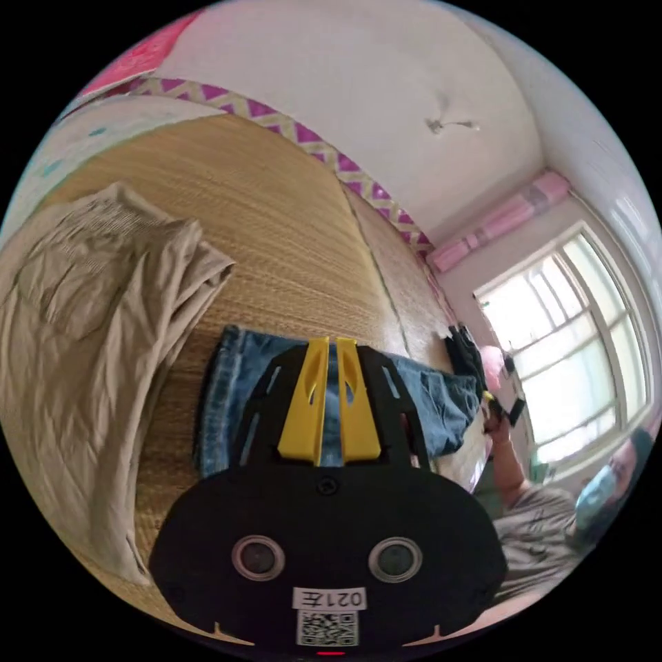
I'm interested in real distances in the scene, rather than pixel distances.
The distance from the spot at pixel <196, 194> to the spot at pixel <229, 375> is 44.2 cm.
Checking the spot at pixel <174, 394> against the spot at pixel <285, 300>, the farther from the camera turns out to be the spot at pixel <285, 300>.
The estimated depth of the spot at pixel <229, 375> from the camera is 23.2 cm.
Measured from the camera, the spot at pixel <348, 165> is 148.3 cm away.
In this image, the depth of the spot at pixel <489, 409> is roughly 156.4 cm.
